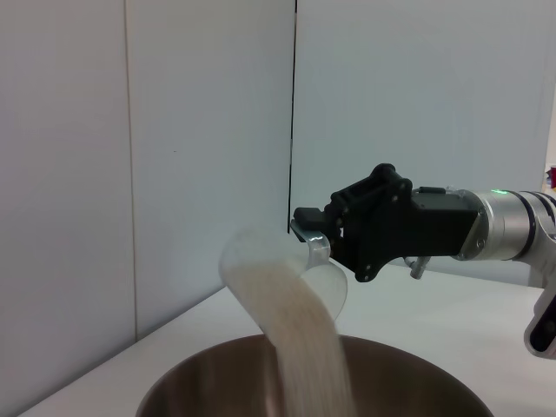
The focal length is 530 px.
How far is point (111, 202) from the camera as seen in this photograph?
1.833 ft

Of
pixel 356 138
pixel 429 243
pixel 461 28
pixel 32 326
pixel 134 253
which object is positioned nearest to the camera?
pixel 429 243

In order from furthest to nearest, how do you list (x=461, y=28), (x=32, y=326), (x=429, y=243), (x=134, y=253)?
(x=461, y=28) > (x=134, y=253) > (x=32, y=326) > (x=429, y=243)

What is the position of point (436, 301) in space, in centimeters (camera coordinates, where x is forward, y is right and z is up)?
(74.3, 22.9, -12.7)

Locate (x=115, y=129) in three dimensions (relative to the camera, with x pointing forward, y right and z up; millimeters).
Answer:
(549, -162, 84)

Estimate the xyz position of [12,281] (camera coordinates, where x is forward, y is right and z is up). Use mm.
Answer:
(463, -225, -62)

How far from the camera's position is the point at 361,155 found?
0.90m

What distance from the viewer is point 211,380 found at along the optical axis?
399mm

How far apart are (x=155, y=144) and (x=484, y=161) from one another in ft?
1.65

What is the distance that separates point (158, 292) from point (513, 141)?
557 millimetres

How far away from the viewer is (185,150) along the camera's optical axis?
0.66m

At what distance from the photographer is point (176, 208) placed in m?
0.66

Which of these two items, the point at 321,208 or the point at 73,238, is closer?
the point at 73,238

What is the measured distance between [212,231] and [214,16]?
28.6 centimetres

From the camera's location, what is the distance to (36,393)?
1.641 feet

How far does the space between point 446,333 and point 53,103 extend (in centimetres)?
50.3

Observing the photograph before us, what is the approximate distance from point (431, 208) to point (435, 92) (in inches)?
19.28

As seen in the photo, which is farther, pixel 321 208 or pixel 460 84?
pixel 321 208

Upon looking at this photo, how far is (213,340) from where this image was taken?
61.6 centimetres

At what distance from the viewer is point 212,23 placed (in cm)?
68.0

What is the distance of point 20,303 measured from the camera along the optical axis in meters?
0.47

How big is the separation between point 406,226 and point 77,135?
1.038 feet
